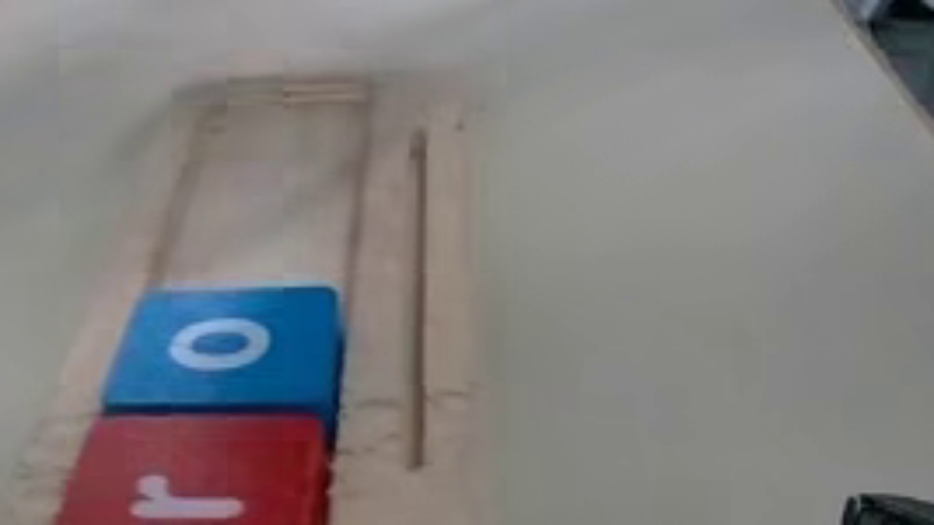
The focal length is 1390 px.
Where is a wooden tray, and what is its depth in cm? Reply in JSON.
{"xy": [288, 180], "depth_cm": 24.7}
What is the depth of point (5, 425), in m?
0.202
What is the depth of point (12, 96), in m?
0.303
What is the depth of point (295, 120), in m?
0.268
